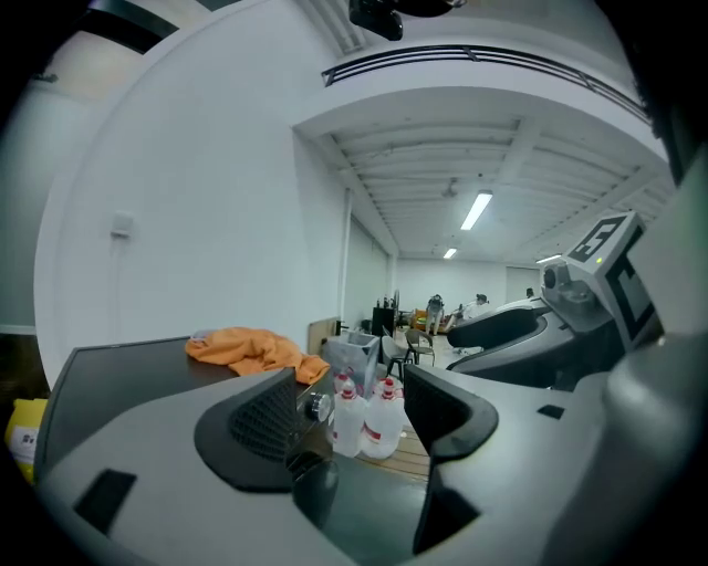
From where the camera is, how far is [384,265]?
4878 millimetres

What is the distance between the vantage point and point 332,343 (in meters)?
1.725

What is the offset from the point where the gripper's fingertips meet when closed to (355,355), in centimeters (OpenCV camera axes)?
(2.3, 63.0, 144.8)

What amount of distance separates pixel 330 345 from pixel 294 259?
0.978 metres

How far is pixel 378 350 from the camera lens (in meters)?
1.957

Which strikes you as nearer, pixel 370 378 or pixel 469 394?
pixel 469 394

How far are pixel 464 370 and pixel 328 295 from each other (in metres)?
1.814

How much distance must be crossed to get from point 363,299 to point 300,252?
2226mm

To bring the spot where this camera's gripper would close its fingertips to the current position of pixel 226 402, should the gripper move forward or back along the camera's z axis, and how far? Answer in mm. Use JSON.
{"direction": "back", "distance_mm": 55}

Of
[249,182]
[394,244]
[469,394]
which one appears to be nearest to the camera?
[469,394]

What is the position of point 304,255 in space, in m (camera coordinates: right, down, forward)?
(-0.427, -0.265, 1.454)

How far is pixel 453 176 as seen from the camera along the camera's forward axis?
5.803ft

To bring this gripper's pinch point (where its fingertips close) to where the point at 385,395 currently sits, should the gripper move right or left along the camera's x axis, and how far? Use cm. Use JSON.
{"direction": "right", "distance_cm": 20.9}

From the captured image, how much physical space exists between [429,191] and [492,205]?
3.696 feet

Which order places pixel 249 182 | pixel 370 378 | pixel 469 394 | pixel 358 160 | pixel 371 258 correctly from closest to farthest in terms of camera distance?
pixel 469 394 → pixel 249 182 → pixel 370 378 → pixel 358 160 → pixel 371 258

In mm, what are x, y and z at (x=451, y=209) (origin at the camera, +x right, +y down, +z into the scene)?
(1749, -1341, 2548)

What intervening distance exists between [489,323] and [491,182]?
2.692 metres

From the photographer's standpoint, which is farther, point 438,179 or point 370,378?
point 438,179

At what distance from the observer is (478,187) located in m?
1.834

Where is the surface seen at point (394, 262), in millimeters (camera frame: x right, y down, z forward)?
(1278, -701, 4996)

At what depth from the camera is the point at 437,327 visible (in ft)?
15.560

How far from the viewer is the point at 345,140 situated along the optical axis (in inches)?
59.15

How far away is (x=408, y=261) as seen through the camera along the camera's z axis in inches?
207.11

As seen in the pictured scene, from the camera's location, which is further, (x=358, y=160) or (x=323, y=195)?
(x=358, y=160)

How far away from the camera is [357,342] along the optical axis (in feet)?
6.468

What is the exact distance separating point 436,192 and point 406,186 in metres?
0.487

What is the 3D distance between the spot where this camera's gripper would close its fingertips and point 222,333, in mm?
535
